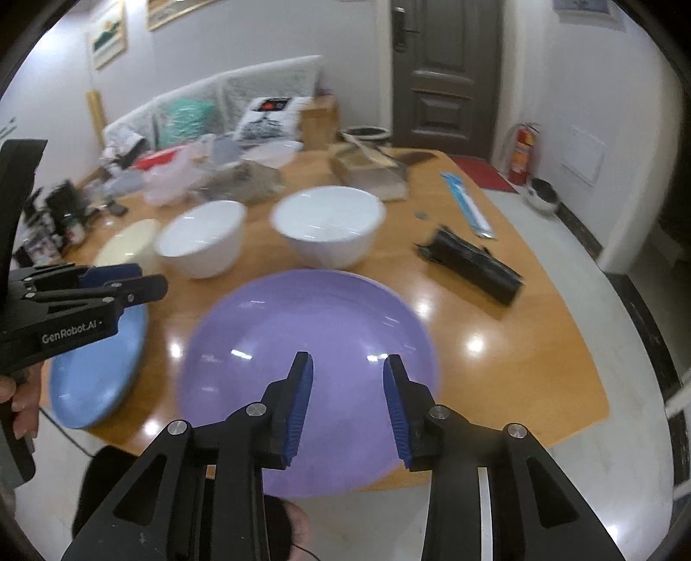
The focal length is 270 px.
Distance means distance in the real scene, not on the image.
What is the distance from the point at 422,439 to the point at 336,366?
151mm

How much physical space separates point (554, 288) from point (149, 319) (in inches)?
20.42

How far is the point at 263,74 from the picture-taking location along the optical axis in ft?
3.80

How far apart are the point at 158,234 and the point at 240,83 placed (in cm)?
156.2

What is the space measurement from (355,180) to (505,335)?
29.1 centimetres

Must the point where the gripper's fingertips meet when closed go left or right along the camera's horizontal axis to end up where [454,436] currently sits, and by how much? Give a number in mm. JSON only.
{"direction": "right", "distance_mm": 30}

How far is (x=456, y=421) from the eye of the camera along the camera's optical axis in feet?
0.23

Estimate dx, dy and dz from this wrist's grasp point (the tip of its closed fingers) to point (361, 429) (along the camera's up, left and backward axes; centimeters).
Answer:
(-6.1, -1.1, -4.3)

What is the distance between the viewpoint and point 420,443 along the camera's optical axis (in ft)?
0.22

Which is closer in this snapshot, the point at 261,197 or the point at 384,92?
the point at 261,197

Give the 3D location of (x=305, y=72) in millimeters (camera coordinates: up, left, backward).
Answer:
(1316, 232, -1169)

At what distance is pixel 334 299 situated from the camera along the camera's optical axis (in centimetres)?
25.3

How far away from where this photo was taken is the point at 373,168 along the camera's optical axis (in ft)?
1.19

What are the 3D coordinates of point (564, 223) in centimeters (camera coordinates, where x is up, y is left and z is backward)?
(44.8, -143.0, -123.9)

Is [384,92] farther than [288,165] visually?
Yes

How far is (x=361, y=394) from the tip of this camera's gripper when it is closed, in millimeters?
79

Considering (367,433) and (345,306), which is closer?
(367,433)

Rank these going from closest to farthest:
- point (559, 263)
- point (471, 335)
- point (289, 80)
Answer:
point (471, 335), point (559, 263), point (289, 80)

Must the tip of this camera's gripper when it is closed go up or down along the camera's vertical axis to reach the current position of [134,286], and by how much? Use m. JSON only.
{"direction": "up", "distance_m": 0.041}

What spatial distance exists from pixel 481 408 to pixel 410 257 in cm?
19.5

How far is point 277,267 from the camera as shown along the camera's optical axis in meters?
0.32

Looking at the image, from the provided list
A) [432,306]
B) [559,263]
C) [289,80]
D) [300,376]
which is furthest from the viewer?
[289,80]

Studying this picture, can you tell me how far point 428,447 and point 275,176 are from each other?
0.45 m

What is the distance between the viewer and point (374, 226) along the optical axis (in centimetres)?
25.7

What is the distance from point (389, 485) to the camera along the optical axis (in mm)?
153

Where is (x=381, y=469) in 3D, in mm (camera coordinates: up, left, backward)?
(-105, -22, -132)

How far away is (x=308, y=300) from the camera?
0.839ft
